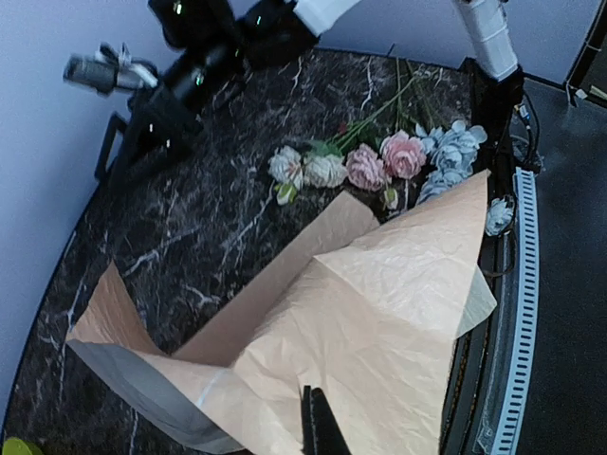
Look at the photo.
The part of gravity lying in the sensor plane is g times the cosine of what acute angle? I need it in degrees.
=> 62 deg
